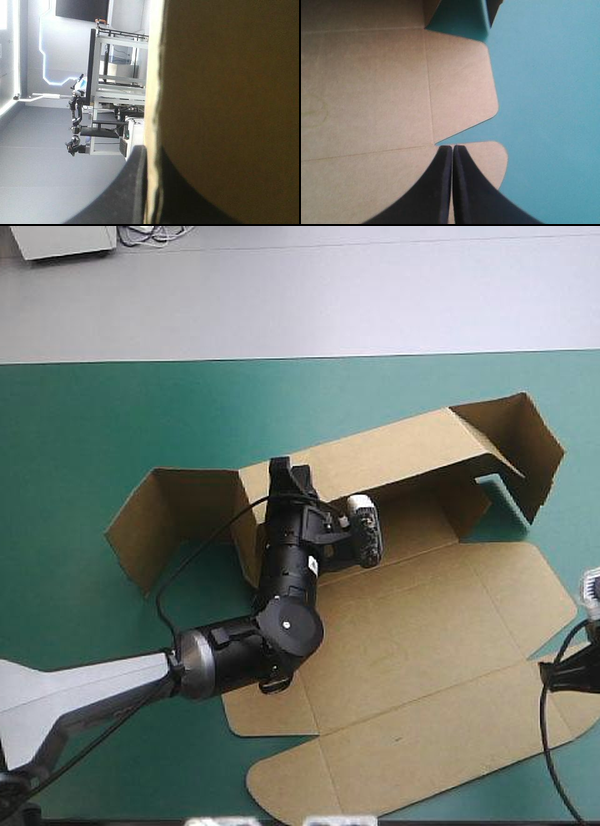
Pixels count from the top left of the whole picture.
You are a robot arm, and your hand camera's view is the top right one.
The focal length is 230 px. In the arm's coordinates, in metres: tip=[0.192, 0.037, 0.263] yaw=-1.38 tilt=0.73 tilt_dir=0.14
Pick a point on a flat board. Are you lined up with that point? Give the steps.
Flat board: pixel (371, 93)
Going straight down, the gripper lands at: (442, 176)
Offset right in the picture ≈ -0.098 m
Offset up in the picture ≈ 0.103 m
Picture right, in the arm's axes = (cos(yaw), sin(yaw)) = (cos(-1.38), sin(-1.38)) = (0.190, -0.982)
Picture up, in the arm's axes = (-sin(yaw), cos(yaw)) = (0.982, 0.190)
Move = offset right × picture right + offset up × picture up = -0.098 × (0.190, -0.982) + 0.103 × (0.982, 0.190) = (0.083, 0.116) m
Goal = tip + move = (0.192, 0.037) + (0.083, 0.116) = (0.275, 0.153) m
Length of the move = √(0.083² + 0.116²) = 0.143 m
Lined up (within 0.02 m)? 0.143 ≥ 0.02, so no
